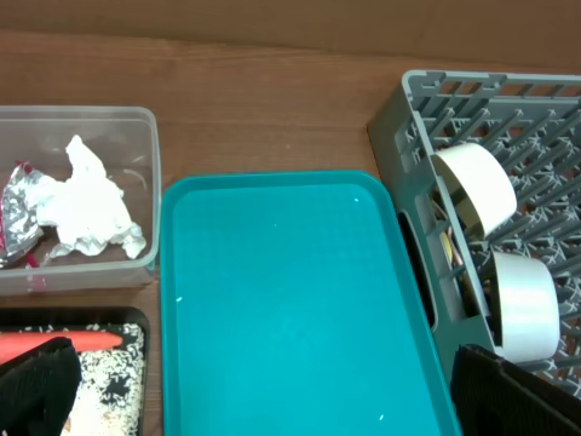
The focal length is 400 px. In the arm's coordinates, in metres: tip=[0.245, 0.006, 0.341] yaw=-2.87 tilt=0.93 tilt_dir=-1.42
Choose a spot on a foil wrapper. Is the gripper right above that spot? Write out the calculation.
Foil wrapper: pixel (5, 224)
Going straight down, the gripper lands at: (209, 403)
Gap right in the picture ≈ -0.230 m
Gap up in the picture ≈ 0.169 m
Picture right, in the arm's axes = (cos(yaw), sin(yaw)) = (cos(-2.87), sin(-2.87)) = (-0.963, -0.268)
Picture up, in the arm's axes = (-sin(yaw), cos(yaw)) = (0.268, -0.963)
Move = gap right × picture right + gap up × picture up = -0.230 × (-0.963, -0.268) + 0.169 × (0.268, -0.963) = (0.267, -0.101) m
Target = tip + move = (0.245, 0.006) + (0.267, -0.101) = (0.512, -0.095) m
Length of the move = √(0.267² + (-0.101)²) = 0.285 m
Lined up (within 0.02 m)? 0.285 ≥ 0.02, so no
